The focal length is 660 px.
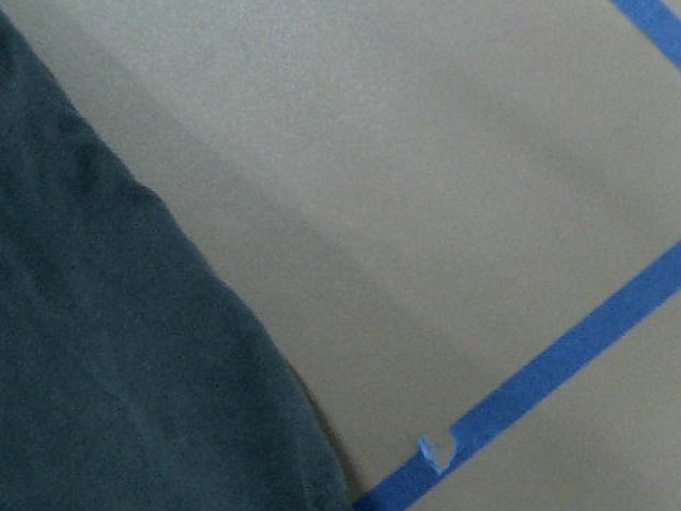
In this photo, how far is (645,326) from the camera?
189mm

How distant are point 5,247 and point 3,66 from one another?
5.9cm

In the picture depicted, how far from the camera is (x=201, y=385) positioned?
19.0cm

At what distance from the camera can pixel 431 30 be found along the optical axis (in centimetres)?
20.1

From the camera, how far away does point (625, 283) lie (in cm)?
19.0

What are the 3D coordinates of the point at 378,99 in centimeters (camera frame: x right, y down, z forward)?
(1.1, -4.7, 20.1)

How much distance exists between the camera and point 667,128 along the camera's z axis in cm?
19.2

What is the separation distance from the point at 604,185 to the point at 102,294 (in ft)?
0.49

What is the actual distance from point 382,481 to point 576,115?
0.12m

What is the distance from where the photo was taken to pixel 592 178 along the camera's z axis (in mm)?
193

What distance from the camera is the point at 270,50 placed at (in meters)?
0.21

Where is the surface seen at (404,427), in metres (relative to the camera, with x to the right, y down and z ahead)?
(0.018, 0.049, 0.194)

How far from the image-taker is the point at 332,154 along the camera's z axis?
0.20 meters

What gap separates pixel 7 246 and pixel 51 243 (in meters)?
0.01

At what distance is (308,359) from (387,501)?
0.150ft

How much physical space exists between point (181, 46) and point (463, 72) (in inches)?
3.49

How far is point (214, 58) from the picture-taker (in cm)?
20.8

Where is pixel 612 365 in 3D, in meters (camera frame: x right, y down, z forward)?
(0.075, 0.030, 0.189)
